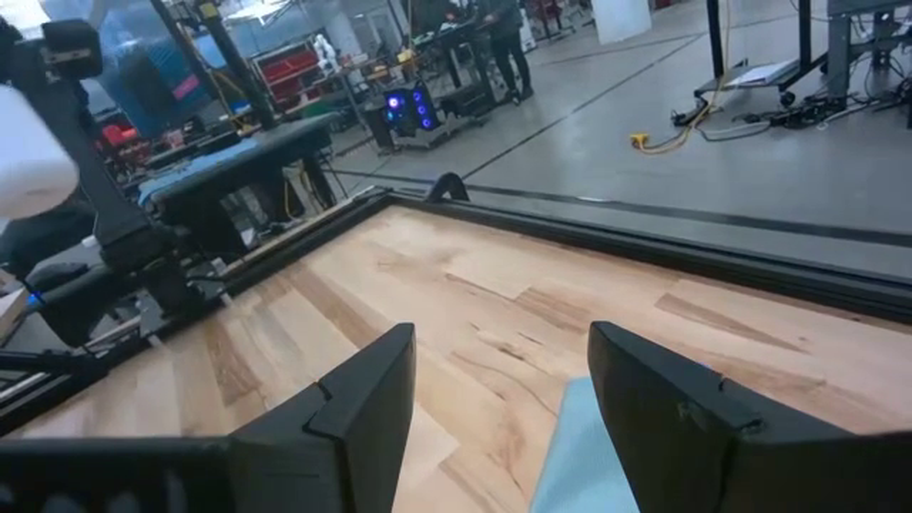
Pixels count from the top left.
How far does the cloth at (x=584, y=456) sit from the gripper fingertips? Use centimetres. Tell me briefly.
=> About 18.1 centimeters.
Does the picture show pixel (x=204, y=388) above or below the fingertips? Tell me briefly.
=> In the picture, pixel (x=204, y=388) is below the fingertips.
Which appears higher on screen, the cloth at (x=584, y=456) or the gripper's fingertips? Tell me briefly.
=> In the picture, the gripper's fingertips appear higher than the cloth at (x=584, y=456).
